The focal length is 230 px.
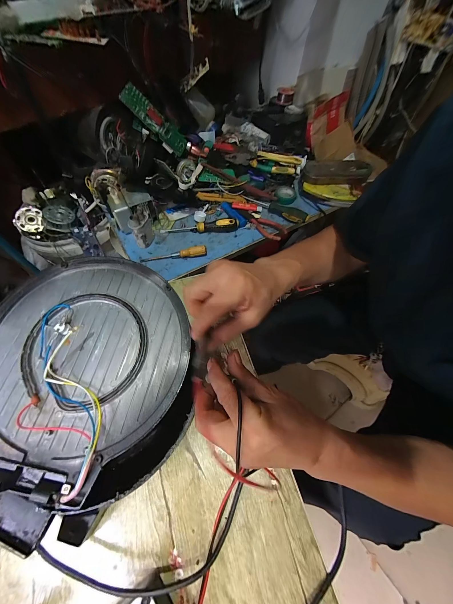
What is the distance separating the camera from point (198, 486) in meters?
0.34

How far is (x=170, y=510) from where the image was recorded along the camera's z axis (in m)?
0.33

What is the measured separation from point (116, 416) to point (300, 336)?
322mm

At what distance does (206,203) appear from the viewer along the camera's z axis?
0.64 metres

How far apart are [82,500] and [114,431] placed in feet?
0.25

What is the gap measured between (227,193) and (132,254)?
0.32 meters

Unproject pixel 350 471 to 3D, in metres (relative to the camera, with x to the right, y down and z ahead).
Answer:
(0.123, 0.169, 0.228)

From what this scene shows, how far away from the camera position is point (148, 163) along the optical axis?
2.087ft

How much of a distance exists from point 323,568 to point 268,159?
86.9 centimetres

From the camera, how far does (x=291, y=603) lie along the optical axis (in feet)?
0.96

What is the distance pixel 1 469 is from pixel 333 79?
1.34m

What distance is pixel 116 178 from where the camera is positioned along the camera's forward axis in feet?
1.89

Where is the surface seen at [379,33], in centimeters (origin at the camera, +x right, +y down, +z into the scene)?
(52.4, -91.8, 78.5)

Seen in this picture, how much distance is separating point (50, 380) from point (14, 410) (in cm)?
6.2

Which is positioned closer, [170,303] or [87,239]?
[170,303]

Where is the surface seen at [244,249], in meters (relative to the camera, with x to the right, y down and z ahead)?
(0.044, -0.132, 0.578)

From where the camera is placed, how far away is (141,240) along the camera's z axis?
53.9 centimetres

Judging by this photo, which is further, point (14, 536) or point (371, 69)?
point (371, 69)

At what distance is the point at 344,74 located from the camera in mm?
859

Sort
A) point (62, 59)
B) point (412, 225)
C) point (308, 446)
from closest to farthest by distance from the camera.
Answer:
point (308, 446)
point (412, 225)
point (62, 59)

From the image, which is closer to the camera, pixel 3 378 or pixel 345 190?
pixel 3 378

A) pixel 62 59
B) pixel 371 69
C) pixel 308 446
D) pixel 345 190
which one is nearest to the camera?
pixel 308 446

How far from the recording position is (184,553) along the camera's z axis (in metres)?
0.31
